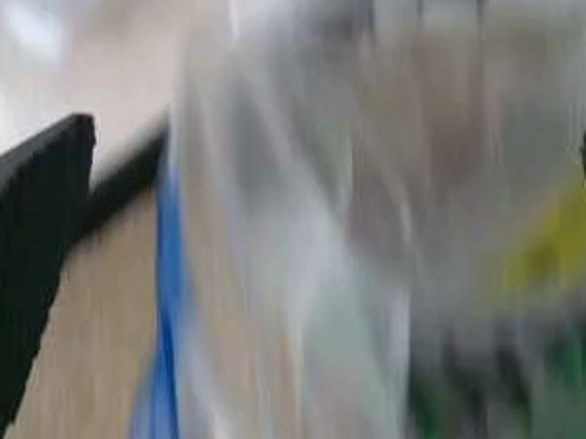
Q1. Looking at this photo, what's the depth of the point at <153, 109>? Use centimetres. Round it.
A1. Approximately 64 centimetres

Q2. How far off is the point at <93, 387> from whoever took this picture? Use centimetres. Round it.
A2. Approximately 56 centimetres

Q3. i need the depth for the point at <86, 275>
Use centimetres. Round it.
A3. Approximately 62 centimetres

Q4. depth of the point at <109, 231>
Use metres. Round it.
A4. Approximately 0.64 metres

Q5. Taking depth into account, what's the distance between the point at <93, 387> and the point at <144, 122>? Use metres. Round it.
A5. Approximately 0.20 metres

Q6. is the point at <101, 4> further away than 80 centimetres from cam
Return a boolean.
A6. False

